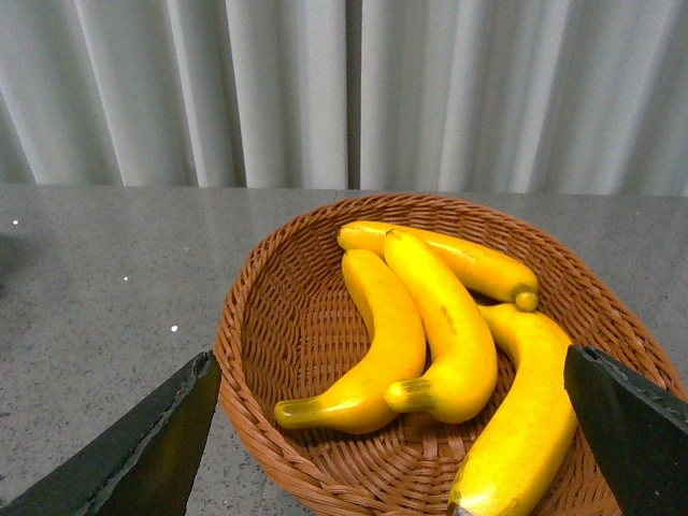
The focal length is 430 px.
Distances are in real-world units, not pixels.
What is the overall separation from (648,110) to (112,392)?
27.46 inches

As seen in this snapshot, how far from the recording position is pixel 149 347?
335 mm

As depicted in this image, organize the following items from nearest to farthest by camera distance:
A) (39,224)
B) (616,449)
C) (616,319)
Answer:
(616,449), (616,319), (39,224)

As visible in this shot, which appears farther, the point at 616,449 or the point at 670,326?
the point at 670,326

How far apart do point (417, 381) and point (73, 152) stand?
64.5cm

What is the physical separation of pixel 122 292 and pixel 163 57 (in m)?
0.363

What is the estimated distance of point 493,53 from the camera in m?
0.556

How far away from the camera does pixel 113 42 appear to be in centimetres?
54.6

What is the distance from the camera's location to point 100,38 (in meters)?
0.538

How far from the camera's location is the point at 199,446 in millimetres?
89

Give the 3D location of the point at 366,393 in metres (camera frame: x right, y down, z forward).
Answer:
(0.012, 0.073, 0.238)

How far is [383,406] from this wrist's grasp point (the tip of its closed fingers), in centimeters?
15.0

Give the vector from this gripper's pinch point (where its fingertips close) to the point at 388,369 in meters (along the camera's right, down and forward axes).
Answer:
(0.018, 0.040, 0.154)

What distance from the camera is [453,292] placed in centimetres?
30.7

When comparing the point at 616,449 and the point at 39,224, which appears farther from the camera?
the point at 39,224

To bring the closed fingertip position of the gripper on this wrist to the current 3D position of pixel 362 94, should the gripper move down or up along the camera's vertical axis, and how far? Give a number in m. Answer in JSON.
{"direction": "up", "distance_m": 0.251}

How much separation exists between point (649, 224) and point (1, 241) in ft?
2.561

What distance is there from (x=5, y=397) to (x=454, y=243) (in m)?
0.356

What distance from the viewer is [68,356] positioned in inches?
12.88

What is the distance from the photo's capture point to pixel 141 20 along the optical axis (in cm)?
55.2

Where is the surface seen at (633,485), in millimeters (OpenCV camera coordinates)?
(55, 42, 80)

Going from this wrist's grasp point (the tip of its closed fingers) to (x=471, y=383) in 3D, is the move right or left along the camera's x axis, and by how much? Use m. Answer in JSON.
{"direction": "right", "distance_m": 0.063}

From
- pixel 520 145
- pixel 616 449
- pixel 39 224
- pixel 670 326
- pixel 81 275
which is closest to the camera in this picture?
pixel 616 449

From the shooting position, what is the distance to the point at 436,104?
23.36 inches

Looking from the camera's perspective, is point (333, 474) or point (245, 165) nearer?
point (333, 474)

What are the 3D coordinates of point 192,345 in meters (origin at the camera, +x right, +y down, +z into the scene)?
(-0.120, 0.065, 0.337)

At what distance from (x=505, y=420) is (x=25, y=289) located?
1.426 ft
